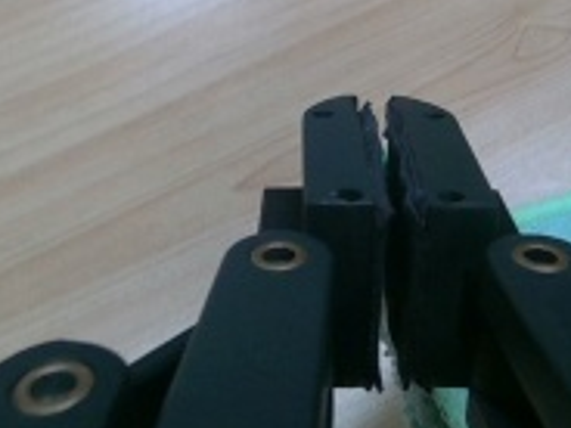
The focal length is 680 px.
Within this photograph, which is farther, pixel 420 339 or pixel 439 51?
pixel 439 51

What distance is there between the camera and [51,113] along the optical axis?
26.1cm

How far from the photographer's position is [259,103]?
0.851 feet

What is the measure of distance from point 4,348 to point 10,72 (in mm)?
112

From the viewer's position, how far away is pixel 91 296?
228 millimetres

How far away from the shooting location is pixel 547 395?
6.2 cm

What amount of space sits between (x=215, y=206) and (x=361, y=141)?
0.145 metres

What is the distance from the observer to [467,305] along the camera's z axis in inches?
3.38

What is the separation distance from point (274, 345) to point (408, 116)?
55mm

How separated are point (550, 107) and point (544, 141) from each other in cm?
1.7

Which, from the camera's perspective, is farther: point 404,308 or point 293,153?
point 293,153

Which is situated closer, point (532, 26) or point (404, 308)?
point (404, 308)

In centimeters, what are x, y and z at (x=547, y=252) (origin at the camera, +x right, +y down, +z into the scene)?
(3.0, 0.4, 7.7)

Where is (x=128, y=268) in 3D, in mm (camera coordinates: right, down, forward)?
(-52, 18, 231)

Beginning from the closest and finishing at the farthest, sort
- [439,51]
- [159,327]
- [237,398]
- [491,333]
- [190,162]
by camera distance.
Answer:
[237,398] < [491,333] < [159,327] < [190,162] < [439,51]

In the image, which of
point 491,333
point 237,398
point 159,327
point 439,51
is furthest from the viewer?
point 439,51

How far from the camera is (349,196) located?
8.8 centimetres

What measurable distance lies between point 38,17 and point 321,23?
11.8cm

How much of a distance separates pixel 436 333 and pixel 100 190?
18.0 cm

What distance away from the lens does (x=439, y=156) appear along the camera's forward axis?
9.4 cm

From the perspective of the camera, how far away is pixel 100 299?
8.93 inches

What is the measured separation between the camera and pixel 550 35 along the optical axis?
10.64 inches

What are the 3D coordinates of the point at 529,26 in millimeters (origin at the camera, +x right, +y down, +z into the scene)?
(103, -79, 273)
